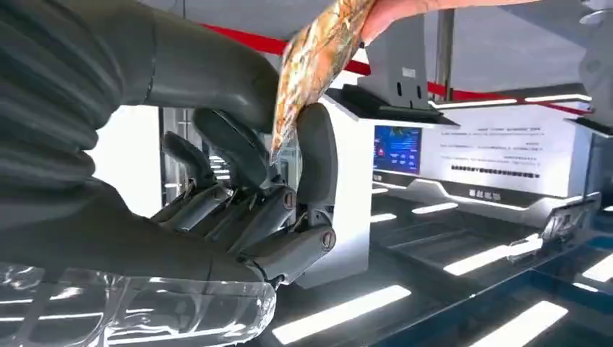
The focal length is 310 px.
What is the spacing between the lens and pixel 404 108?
108.4cm
